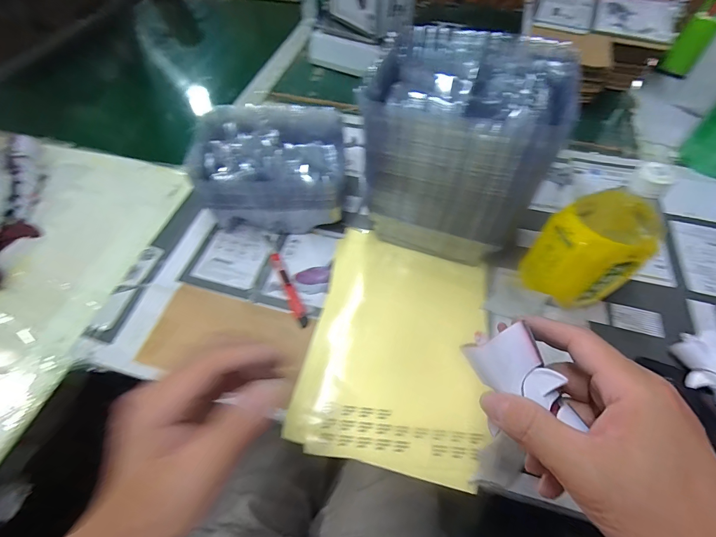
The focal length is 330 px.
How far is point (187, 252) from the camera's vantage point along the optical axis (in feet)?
1.612

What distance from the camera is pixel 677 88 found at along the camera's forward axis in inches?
27.12

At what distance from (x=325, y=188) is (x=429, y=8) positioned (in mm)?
871

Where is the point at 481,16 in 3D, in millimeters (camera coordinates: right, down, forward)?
(353, -720, 941)

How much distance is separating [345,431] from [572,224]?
327 mm

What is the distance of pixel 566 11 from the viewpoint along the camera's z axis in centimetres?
69.8

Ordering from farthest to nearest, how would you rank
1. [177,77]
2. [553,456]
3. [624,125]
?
[177,77] → [624,125] → [553,456]

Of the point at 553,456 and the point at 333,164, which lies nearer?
the point at 553,456

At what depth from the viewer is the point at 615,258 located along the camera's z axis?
0.328 meters

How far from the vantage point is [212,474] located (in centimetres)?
19.2

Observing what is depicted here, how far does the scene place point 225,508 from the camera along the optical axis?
1.466 feet

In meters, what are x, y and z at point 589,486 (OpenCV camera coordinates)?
(0.114, 0.107, 0.162)

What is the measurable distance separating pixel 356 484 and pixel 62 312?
48.8 cm

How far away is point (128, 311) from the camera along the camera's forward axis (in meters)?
0.431

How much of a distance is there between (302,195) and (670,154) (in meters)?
0.676

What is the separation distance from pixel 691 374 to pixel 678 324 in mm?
86

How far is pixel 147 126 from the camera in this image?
3.432 feet

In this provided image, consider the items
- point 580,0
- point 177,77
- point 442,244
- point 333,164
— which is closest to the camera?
point 442,244

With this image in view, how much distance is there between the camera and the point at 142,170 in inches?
22.65

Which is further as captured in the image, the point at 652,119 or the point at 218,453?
the point at 652,119

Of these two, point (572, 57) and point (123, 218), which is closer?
point (572, 57)

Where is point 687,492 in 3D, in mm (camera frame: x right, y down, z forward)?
(151, 103, 151)

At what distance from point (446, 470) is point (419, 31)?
48.2 cm
